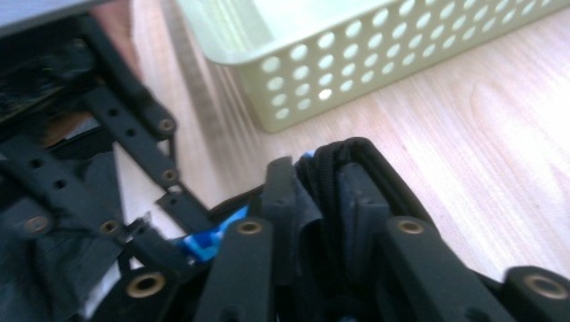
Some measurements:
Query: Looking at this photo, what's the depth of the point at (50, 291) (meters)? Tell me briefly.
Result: Along the camera's viewing axis, the point at (50, 291) is 0.258 m out.
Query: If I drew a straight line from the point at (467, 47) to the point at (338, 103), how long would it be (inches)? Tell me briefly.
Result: Straight-line distance, the point at (467, 47) to the point at (338, 103): 4.0 in.
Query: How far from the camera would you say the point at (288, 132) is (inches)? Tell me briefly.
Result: Seen from the camera, the point at (288, 132) lies at a depth of 8.1 in.
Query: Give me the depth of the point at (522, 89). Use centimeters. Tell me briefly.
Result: From where the picture was taken, the point at (522, 89) is about 19.5 cm away.
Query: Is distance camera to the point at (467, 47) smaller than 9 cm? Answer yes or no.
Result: No.
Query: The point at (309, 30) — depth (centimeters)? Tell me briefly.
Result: From where the picture was taken, the point at (309, 30) is about 13.1 cm away.
